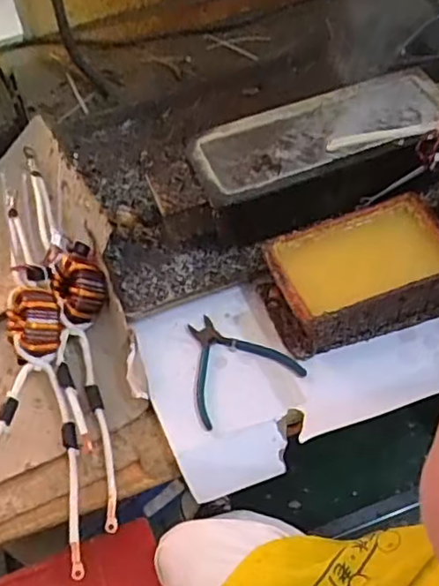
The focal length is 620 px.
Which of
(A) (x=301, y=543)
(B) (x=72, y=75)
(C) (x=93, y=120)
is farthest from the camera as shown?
(B) (x=72, y=75)

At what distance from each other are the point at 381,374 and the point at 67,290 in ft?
1.239

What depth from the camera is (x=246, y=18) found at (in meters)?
1.184

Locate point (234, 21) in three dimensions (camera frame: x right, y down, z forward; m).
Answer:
(0.033, -0.460, 1.184)

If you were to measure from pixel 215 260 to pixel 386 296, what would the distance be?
0.800 feet

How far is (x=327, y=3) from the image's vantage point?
3.962ft

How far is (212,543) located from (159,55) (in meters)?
0.870

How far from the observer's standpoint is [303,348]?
2.309 ft

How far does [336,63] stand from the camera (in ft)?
3.537

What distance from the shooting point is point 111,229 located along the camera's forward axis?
82.0 cm

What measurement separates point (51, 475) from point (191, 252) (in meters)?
0.326

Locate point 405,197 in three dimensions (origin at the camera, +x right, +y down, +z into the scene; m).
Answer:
(0.222, -0.111, 0.749)

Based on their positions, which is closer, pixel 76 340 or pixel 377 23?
pixel 76 340

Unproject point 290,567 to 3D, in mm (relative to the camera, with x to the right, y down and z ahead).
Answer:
(65, 253, 540)

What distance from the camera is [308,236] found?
0.741 meters

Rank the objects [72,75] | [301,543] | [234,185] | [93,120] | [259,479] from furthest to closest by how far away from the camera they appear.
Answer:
[72,75], [93,120], [234,185], [259,479], [301,543]

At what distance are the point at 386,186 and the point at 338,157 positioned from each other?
6.9cm

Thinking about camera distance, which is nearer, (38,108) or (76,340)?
(76,340)

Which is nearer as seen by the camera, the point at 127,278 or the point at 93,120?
the point at 127,278

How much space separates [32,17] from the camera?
1.145 metres

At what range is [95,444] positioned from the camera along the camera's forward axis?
0.677 m

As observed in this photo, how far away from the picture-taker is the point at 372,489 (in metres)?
1.374

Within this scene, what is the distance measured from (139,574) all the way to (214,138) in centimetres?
53.4
